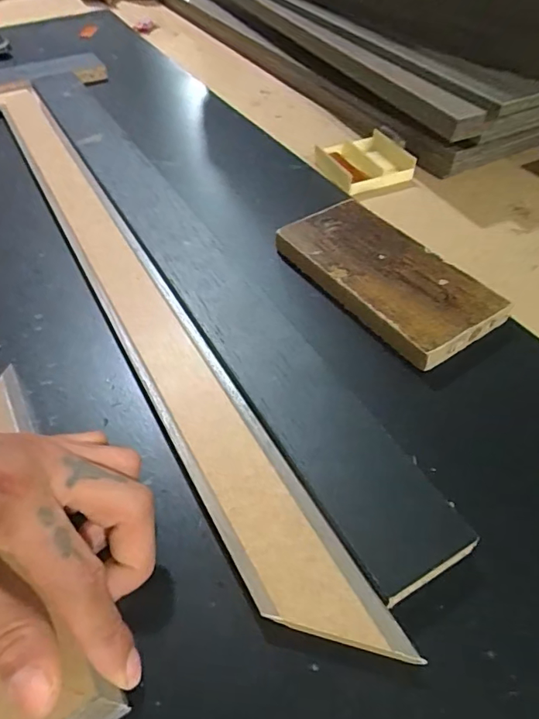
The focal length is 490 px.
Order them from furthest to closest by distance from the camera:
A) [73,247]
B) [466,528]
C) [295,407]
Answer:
[73,247] > [295,407] > [466,528]

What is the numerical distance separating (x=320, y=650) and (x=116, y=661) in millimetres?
79

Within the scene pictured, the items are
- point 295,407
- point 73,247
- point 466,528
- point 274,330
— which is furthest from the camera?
point 73,247

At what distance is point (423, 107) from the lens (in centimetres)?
40.7

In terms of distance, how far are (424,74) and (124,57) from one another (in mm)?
438

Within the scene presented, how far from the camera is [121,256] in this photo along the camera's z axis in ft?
1.17

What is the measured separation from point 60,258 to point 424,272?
0.866 ft

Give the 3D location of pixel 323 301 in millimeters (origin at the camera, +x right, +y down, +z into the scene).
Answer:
(37, -39, 333)

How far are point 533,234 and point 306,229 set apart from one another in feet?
0.58

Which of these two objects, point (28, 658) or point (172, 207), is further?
point (172, 207)

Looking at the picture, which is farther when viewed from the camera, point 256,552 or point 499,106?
point 499,106

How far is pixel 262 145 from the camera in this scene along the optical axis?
1.617 feet

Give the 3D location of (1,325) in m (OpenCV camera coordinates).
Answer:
(-0.177, -0.022, 0.324)

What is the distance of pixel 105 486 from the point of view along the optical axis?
200 mm

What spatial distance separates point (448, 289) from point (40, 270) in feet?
0.94

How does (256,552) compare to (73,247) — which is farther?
(73,247)

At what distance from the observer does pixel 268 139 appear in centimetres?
49.8

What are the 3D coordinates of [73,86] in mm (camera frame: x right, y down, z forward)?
(-221, -308, 553)

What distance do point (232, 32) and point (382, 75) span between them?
0.32 meters

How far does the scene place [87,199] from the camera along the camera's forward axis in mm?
410

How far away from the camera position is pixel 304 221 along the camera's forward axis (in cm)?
37.0

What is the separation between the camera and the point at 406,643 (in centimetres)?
19.1

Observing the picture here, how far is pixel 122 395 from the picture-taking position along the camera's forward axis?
0.938 ft
